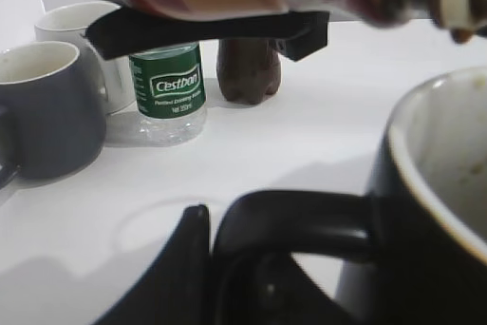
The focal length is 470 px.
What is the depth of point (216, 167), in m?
0.357
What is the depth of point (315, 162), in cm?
35.2
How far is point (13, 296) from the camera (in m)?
0.268
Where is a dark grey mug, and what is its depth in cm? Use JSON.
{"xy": [42, 121], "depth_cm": 33.7}
